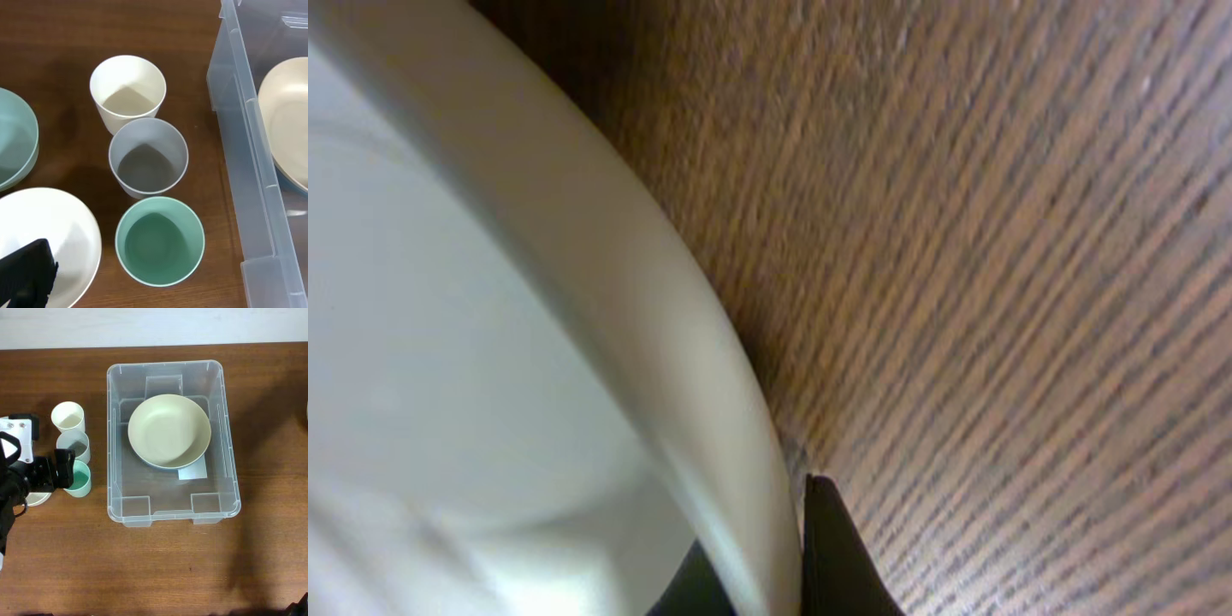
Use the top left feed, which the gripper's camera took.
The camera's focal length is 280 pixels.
Ignoring sideways offset, the white cup seen at (x=129, y=89) is ahead of the fingertips along the tool axis by 10.9 in.
Taken left-right from the claw, the green cup seen at (x=160, y=239) is located 1.3 in to the left.
Relative to the jaws, the side-to-side position of the grey cup seen at (x=149, y=158) is 2.0 in to the left.
The arm's lateral step to align the jaws with the white cup seen at (x=129, y=89) is 3.0 in to the left.
The straight-line distance between the gripper tips and the white bowl seen at (x=30, y=214) is 9.8 in.
